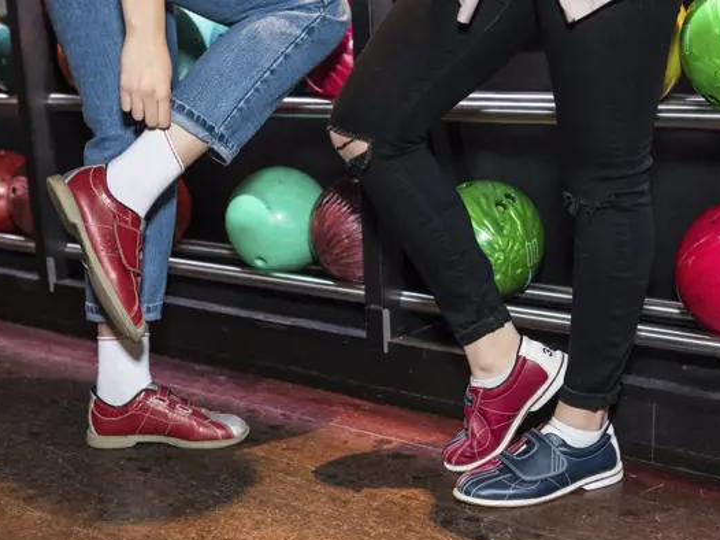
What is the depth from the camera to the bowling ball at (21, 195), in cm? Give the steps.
Opposite edges: (19, 165), (28, 236)
Actual span across the line of sight ≈ 18.9 cm
Apparent span = √((28 − 19)² + (236 − 165)²) = 72 px
Focal length ≈ 1040 px
Distance = focal length × actual span / apparent span = 1040 × 18.9 / 72 = 273.0 cm
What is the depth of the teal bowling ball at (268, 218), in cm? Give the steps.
Opposite edges: (273, 166), (273, 271)
Actual span across the line of sight ≈ 22.5 cm
Apparent span = 271 − 166 = 105 px
Distance = focal length × actual span / apparent span = 1040 × 22.5 / 105 = 222.9 cm
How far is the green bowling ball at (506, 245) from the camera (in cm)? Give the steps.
Opposite edges: (481, 180), (522, 291)
Actual span across the line of sight ≈ 22.6 cm
Apparent span = √((522 − 481)² + (291 − 180)²) = 118 px
Distance = focal length × actual span / apparent span = 1040 × 22.6 / 118 = 199.2 cm
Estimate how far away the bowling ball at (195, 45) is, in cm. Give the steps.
Opposite edges: (178, 6), (178, 81)
Actual span across the line of sight ≈ 16.1 cm
Apparent span = 81 − 6 = 75 px
Distance = focal length × actual span / apparent span = 1040 × 16.1 / 75 = 223.3 cm
